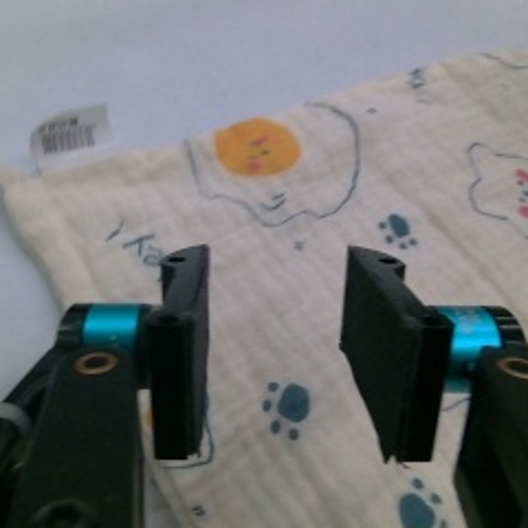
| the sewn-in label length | 1.3 inches |
